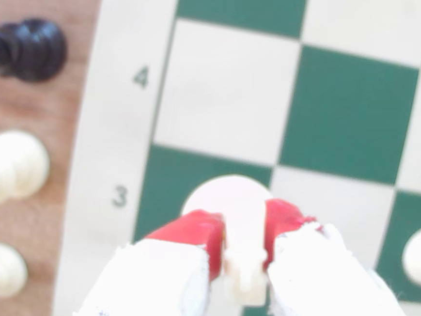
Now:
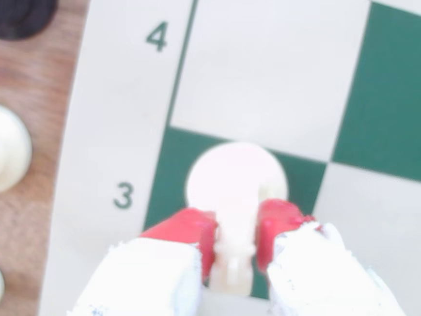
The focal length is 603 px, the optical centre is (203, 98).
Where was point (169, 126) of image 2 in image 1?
[152, 143]
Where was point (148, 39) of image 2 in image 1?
[135, 80]
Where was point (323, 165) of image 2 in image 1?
[271, 169]
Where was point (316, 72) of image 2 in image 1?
[261, 99]
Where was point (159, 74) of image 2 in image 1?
[143, 105]
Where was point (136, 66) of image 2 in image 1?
[127, 100]
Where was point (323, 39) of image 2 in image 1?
[265, 73]
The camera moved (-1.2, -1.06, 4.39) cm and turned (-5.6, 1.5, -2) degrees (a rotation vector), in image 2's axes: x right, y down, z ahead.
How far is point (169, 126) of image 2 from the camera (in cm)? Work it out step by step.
In image 1: (152, 143)
Lens distortion: small
Corrected for the turn = (152, 143) rotated by (5.6, -1.5, 2) degrees = (136, 82)
Parallax in y = 82 - 126 = -44 px
Pixels from centre = 82 - 98 = -16 px
Depth = (focal length · move down - pixels from centre · move ahead) / parallax = (603 · (-1.06) - (-16) · 4.39) / (-44) = (-639.18 - (-70.24)) / (-44) = -568.94 / (-44) = 12.9 cm
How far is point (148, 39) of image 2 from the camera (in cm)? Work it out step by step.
In image 1: (135, 80)
Lens distortion: small
Corrected for the turn = (135, 80) rotated by (5.6, -1.5, 2) degrees = (120, 18)
Parallax in x = 120 - 148 = -28 px
Pixels from centre = 120 - 203 = -83 px
Depth = (focal length · move right - pixels from centre · move ahead) / parallax = (603 · (-1.2) - (-83) · 4.39) / (-28) = (-723.6 - (-364.37)) / (-28) = -359.23 / (-28) = 12.8 cm
